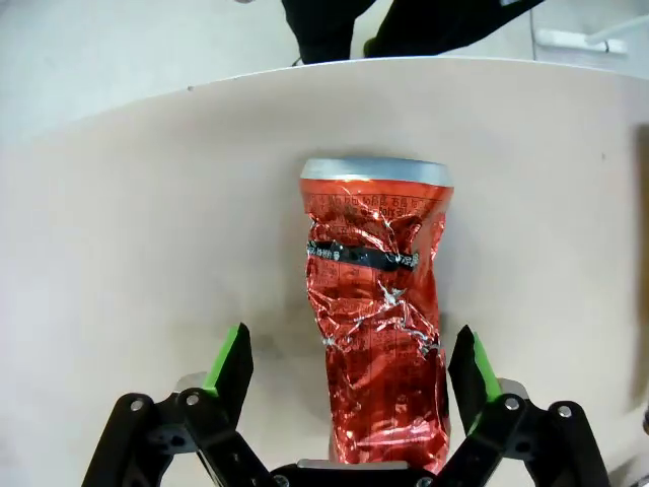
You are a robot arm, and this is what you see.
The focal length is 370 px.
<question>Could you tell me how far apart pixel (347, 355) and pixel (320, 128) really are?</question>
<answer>86 millimetres</answer>
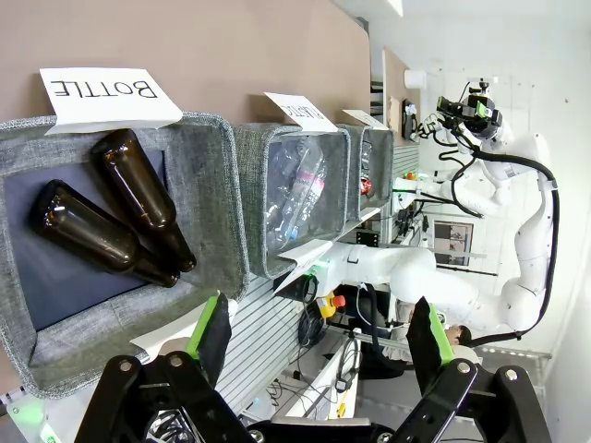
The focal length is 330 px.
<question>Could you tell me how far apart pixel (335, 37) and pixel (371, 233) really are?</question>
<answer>1589 millimetres</answer>
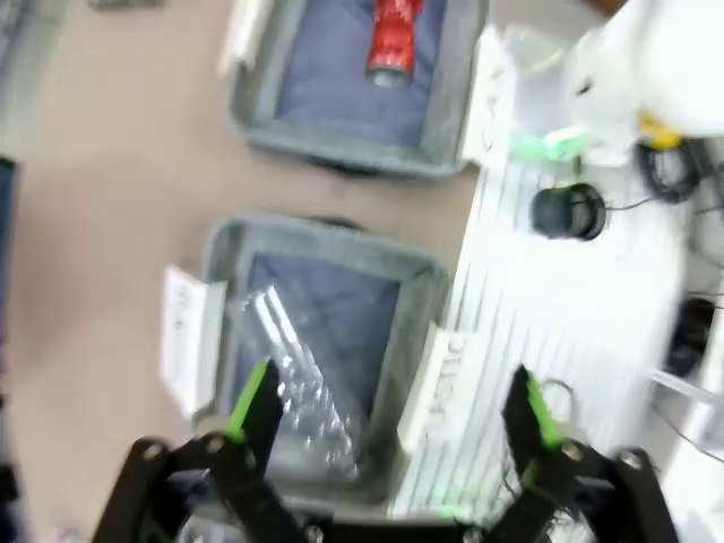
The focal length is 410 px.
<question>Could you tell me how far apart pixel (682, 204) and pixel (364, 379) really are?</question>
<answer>676 millimetres</answer>
